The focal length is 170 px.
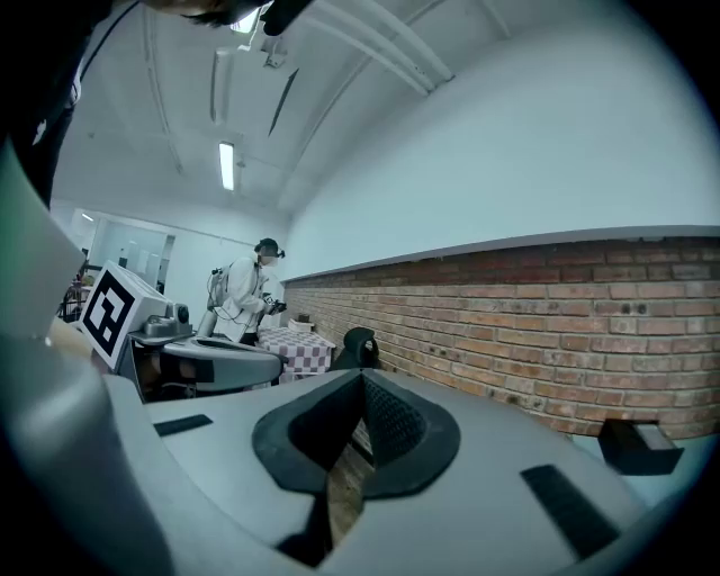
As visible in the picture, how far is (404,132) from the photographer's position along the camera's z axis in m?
0.998

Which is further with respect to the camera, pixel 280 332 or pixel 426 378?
pixel 280 332

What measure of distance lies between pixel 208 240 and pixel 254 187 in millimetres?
1479

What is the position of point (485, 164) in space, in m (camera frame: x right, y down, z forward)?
(0.523, -0.521, 0.542)

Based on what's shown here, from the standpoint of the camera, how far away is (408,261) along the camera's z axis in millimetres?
993

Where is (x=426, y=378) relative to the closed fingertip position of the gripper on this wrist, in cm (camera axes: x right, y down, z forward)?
(32.2, 40.5, 64.7)

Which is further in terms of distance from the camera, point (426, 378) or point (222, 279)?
point (222, 279)

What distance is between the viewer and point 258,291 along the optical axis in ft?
4.468

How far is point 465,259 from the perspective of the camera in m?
0.718

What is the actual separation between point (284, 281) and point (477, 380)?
344.0cm

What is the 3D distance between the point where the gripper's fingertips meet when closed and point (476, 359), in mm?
729

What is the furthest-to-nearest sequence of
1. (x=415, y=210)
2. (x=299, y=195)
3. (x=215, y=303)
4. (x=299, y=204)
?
(x=299, y=204)
(x=299, y=195)
(x=215, y=303)
(x=415, y=210)

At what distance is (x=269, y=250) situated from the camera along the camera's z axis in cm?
142.1

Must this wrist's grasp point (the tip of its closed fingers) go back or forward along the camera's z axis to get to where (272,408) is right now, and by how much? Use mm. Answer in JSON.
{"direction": "back", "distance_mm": 56}

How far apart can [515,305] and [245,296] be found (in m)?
1.688

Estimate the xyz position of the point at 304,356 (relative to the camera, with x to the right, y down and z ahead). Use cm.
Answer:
(-47.1, 55.9, 126.5)

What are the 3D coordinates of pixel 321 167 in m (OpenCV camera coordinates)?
(-0.653, -1.856, 2.290)

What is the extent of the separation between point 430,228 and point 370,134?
1.484 m

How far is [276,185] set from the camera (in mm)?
2786

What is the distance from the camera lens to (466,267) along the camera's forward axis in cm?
71.0

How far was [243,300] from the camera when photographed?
47.67 inches

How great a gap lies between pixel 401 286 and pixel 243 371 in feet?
3.129

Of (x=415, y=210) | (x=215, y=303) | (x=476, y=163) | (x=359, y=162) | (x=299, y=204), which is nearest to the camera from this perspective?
(x=476, y=163)

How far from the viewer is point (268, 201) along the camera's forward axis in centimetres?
341.6

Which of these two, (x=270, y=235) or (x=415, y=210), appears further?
(x=270, y=235)

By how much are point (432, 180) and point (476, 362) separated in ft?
2.921

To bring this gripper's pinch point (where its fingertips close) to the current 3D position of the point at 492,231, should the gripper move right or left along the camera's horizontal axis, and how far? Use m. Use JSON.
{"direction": "right", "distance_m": 0.478}
